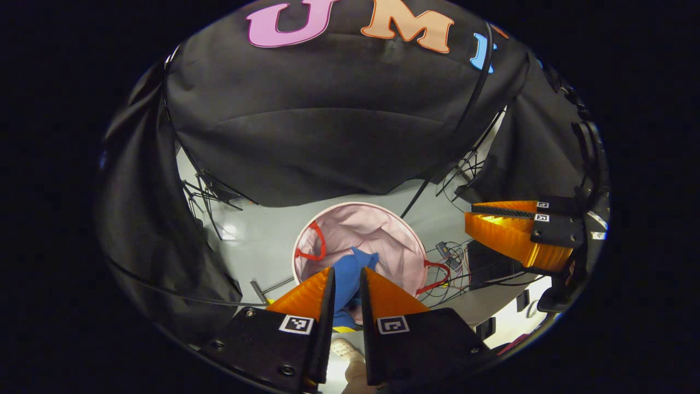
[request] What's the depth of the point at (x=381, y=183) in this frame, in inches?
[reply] 33.6
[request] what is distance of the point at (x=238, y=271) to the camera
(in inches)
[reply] 29.3
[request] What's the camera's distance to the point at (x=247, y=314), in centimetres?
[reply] 6.3
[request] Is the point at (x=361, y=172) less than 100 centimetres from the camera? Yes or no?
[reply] Yes
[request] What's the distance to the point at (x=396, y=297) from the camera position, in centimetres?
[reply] 9.9
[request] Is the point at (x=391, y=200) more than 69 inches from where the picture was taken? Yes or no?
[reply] No
